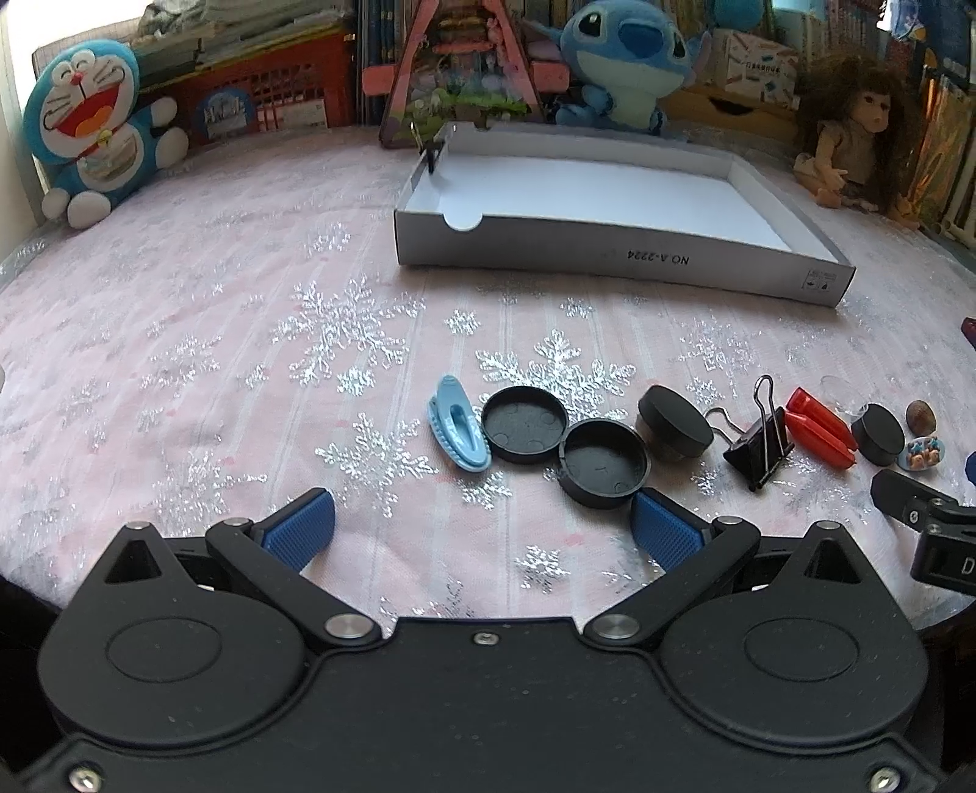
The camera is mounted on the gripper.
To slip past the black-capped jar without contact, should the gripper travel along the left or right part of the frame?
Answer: left
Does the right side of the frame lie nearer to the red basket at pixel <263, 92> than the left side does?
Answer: no
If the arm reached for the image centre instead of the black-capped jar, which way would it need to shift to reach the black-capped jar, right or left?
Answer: right
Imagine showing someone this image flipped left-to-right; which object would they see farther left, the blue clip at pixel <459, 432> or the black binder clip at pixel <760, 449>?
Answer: the black binder clip
